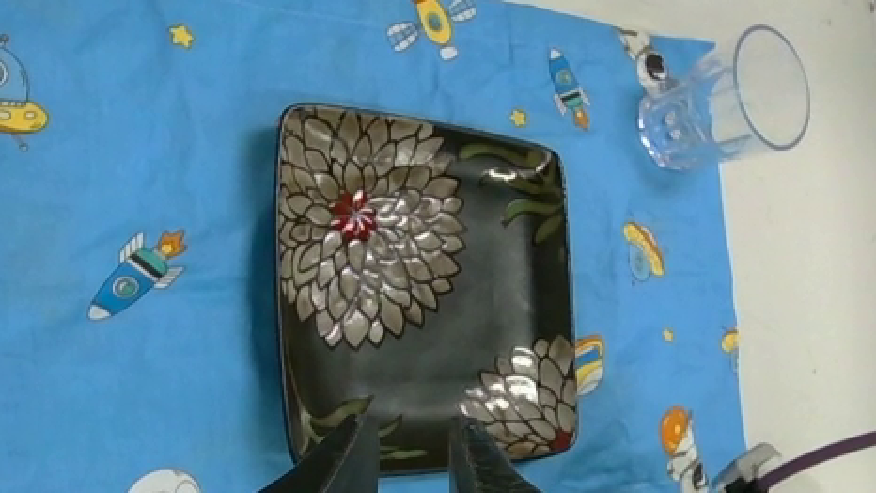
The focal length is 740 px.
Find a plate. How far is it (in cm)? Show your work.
Pixel: (425, 253)
Edge pixels: (415, 118), (434, 470)
Span in pixels = √((434 − 415)² + (470 − 118)²) = 353 px
Real span ≈ 19.4 cm
Distance from the camera = focal length × real span ÷ span in pixels = 740 × 19.4 ÷ 353 = 40.7 cm
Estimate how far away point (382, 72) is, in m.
0.423
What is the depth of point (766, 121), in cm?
50.4
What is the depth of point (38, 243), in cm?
32.4
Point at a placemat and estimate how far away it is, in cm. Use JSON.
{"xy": [66, 83], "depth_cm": 33.4}
